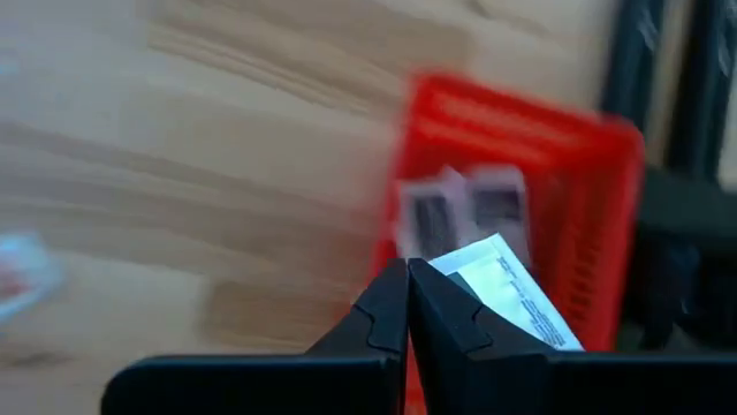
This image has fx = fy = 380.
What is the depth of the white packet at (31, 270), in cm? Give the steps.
Real size ~ 3.4 cm
Edges: (31, 234), (31, 304)
Size in pixels = 304 - 234 = 70 px
Depth = focal length * real size / size in pixels = 380 * 3.4 / 70 = 18.5 cm
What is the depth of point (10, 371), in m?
0.178
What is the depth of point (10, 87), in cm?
17.9
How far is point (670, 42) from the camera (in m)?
0.254
